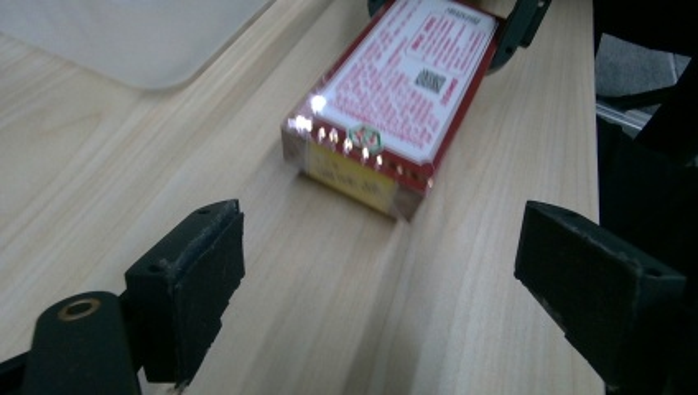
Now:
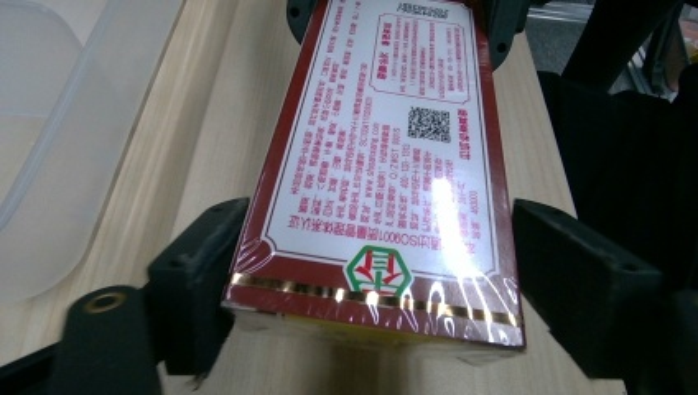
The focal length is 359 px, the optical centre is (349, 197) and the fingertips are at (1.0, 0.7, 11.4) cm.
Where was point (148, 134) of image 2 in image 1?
[262, 28]
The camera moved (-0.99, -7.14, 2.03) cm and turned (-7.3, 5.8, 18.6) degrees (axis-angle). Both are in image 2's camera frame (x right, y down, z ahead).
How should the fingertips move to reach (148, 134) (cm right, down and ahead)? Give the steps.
Same point in image 1: (262, 28)
Lens distortion: small
With the camera's turn undone = (262, 28) rotated by (7.3, -5.8, -18.6) degrees = (152, 9)
Disparity in y = 9 − 134 = -125 px
Pixels from centre = 9 − 197 = -188 px
Depth = (focal length × move down − pixels from centre × move ahead) / disparity = (359 × (-7.14) − (-188) × 2.03) / (-125) = (-2563.26 − (-381.64)) / (-125) = -2181.62 / (-125) = 17.5 cm
Right of the camera = (x − centre x) × depth / focal length = (148 − 349) × 17.5 / 359 = -9.8 cm
Down from the camera = (y − centre y) × depth / focal length = (134 − 197) × 17.5 / 359 = -3.1 cm
From the fingertips = (right, down, depth) − fingertips = (-9.8, -3.1, 17.5) − (1.0, 0.7, 11.4) = (-10.8, -3.8, 6.1) cm
Would the fingertips close on that exact spot? no
